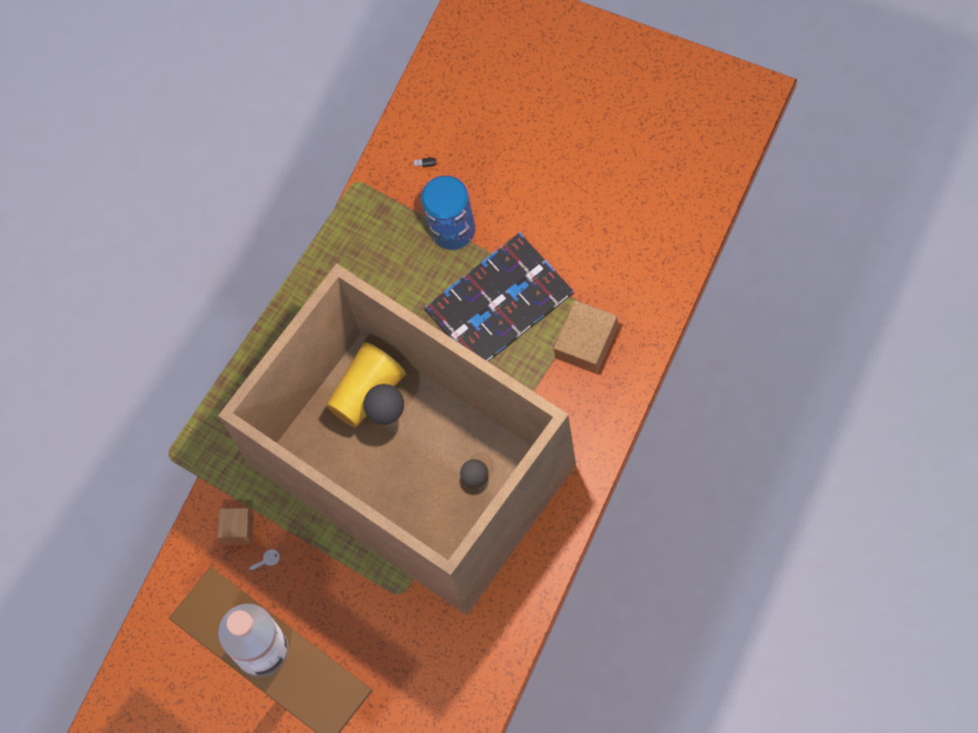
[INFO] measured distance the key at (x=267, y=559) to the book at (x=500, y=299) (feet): 1.6
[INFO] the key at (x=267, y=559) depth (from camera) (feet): 10.1
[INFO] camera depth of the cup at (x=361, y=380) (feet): 10.2
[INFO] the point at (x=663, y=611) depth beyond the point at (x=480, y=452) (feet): 2.7
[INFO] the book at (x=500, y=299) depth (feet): 10.5
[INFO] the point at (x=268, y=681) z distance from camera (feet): 9.3
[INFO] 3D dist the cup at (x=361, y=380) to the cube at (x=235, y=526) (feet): 0.9
